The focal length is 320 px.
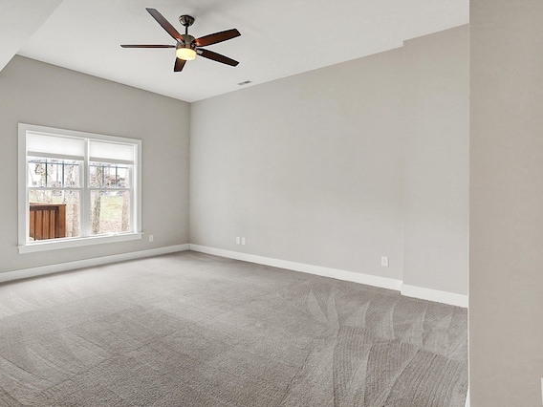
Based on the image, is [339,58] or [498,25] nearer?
[498,25]

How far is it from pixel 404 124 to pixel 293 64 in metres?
1.82

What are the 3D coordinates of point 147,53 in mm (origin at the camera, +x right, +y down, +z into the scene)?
(-1673, -2019, 4245)

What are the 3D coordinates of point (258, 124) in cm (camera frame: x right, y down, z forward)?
(-23, -139, 562)

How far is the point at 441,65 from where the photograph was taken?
12.3ft

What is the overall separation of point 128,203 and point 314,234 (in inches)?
137

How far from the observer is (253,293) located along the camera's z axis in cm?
398

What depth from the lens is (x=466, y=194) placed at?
3633mm

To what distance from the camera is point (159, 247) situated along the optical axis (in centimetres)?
619

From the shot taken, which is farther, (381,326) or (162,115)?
(162,115)

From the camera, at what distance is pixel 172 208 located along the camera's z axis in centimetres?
643

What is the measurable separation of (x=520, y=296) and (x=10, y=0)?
3888 mm

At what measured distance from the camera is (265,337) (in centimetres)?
279

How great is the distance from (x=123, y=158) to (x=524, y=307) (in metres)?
5.83

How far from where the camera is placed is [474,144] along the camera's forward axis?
1503 mm

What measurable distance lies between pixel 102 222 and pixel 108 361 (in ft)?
12.2

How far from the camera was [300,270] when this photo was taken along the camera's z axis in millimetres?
5103

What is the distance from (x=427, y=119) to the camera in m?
3.85

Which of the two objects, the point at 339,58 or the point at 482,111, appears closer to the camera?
the point at 482,111

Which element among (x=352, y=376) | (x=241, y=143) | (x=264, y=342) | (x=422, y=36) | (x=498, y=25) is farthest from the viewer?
(x=241, y=143)

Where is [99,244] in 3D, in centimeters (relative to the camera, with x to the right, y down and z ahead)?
(-291, 69, 531)

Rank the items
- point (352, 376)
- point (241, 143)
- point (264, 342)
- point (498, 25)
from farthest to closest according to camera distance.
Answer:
point (241, 143) → point (264, 342) → point (352, 376) → point (498, 25)

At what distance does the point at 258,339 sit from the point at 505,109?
2352mm
